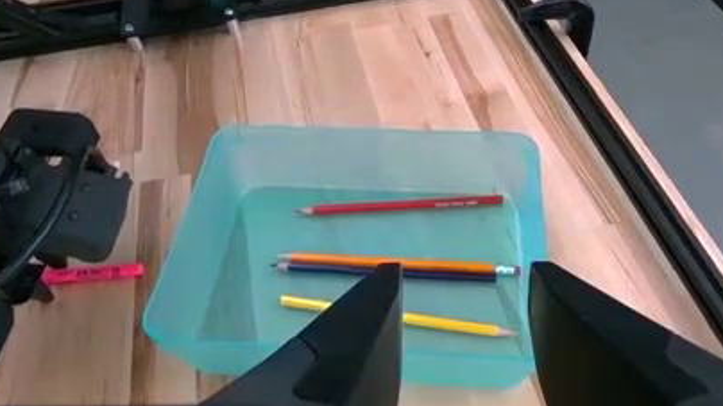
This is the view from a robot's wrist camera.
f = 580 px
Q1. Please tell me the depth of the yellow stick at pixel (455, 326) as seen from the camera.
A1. 42.2 cm

